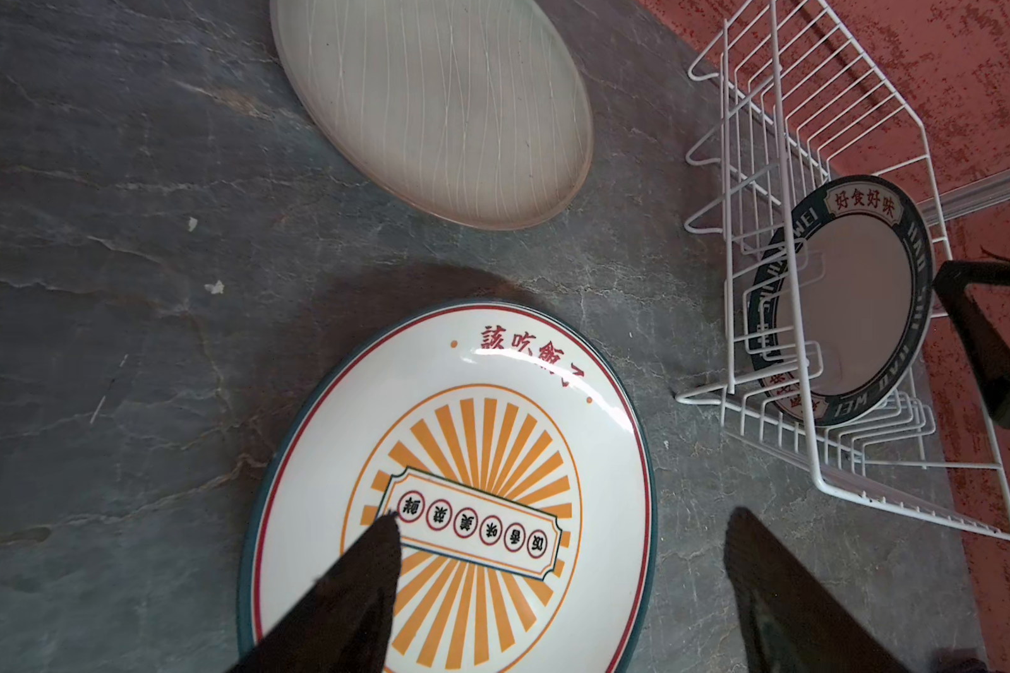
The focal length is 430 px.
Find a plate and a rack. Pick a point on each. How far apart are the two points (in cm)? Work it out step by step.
Plate: pixel (469, 427), depth ≈ 22.4 cm
Rack: pixel (815, 113), depth ≈ 59.2 cm
Offset across the image ≈ 49.8 cm
Depth offset = 59.2 - 22.4 = 36.8 cm
Straight-line distance = √(offset across the image² + depth offset²) = √(49.8² + 36.8²) = 61.9 cm
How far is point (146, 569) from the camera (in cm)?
15.7
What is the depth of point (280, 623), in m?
0.07
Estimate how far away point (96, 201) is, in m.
0.17
